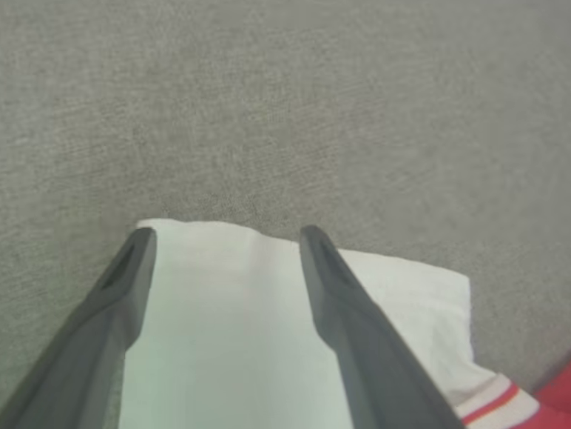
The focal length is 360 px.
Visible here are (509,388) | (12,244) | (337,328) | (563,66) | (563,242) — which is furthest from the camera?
(563,66)

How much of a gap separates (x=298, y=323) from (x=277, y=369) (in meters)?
0.02

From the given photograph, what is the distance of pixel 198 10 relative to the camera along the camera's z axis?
180mm

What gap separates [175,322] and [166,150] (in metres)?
0.07

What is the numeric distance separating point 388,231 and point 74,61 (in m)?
0.16

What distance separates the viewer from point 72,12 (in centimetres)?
16.0

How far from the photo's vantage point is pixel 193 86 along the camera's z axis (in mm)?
163

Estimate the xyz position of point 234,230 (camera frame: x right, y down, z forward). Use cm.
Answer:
(-2.1, 0.6, 14.7)

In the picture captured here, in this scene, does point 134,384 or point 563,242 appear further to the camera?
point 563,242

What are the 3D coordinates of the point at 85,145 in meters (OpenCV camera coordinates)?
(-0.082, -0.029, 0.140)

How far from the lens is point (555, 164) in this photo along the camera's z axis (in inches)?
8.54

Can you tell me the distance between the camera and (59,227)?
0.13m

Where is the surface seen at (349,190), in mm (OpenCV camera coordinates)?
(29, -12, 170)

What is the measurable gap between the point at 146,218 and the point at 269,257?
51 mm

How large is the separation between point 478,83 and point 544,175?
0.06 m

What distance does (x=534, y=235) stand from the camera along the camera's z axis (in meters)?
0.20

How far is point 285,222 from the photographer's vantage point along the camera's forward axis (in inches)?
6.12

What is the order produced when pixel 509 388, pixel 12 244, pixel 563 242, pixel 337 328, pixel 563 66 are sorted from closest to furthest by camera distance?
pixel 337 328, pixel 12 244, pixel 509 388, pixel 563 242, pixel 563 66

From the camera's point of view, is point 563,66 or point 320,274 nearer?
point 320,274

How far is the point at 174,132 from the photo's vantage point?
0.15 metres

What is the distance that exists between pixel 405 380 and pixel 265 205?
10.0cm

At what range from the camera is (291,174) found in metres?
0.16

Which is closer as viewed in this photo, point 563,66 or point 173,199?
point 173,199
